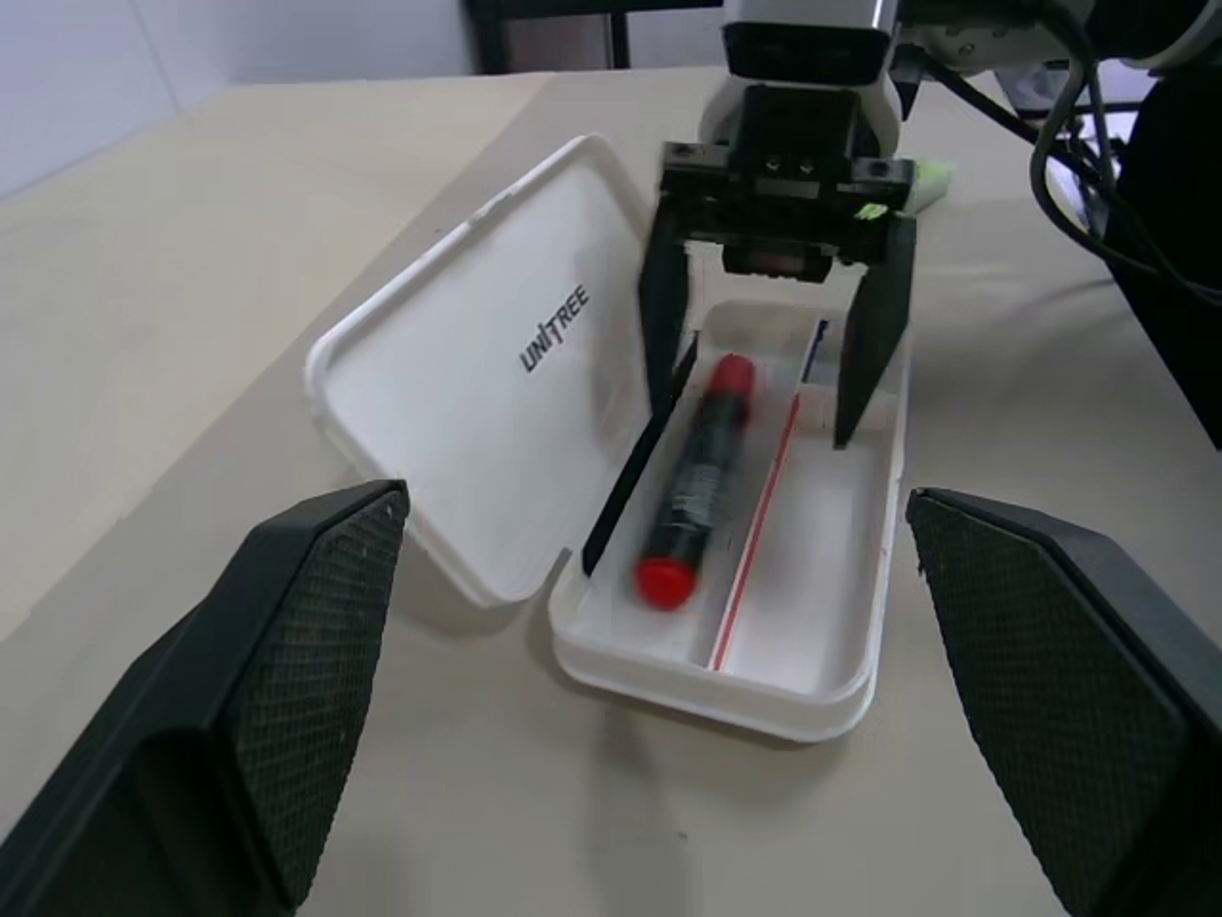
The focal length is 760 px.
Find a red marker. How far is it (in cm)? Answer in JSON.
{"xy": [669, 568], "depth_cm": 22.1}
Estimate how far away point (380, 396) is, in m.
0.189
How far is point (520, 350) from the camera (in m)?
0.238
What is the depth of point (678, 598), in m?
0.222
